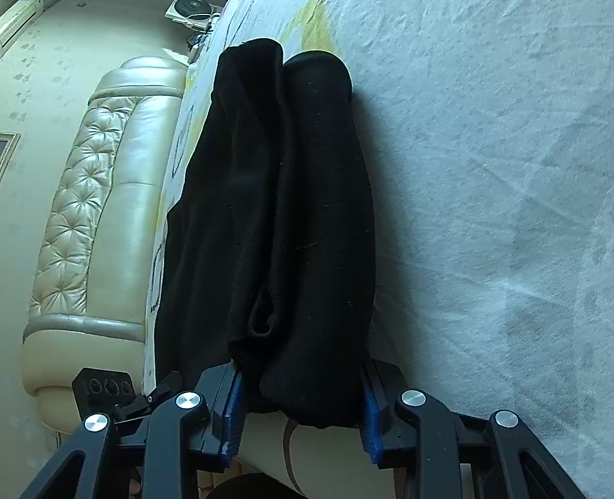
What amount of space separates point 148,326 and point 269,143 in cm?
107.1

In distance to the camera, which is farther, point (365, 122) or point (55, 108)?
point (55, 108)

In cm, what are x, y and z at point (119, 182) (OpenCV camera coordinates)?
(-82.3, -30.0, 119.5)

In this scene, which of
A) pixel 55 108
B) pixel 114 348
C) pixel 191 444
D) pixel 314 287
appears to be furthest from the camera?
pixel 55 108

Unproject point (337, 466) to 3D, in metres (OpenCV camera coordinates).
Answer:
(0.014, 0.099, 0.119)

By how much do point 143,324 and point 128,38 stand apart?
2302 millimetres

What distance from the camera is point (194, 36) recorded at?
5.201 feet

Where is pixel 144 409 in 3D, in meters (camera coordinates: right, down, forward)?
(-0.141, 0.138, 0.222)

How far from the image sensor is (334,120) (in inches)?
4.44

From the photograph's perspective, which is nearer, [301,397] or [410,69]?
[301,397]

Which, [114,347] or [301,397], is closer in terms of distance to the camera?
[301,397]

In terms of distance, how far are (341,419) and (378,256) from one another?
65 mm

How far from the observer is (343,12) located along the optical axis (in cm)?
17.4

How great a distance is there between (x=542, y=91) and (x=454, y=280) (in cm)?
6.7

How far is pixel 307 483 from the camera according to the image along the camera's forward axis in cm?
13.8

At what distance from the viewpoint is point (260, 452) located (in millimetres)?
187

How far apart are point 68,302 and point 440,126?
129.9cm

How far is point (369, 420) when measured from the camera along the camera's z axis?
0.244 ft

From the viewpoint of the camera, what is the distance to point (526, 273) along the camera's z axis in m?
0.070

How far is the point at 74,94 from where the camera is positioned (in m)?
1.464

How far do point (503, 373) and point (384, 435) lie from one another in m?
0.037

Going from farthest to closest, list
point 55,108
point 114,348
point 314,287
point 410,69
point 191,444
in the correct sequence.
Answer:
point 55,108 → point 114,348 → point 410,69 → point 314,287 → point 191,444

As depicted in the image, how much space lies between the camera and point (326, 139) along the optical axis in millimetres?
109
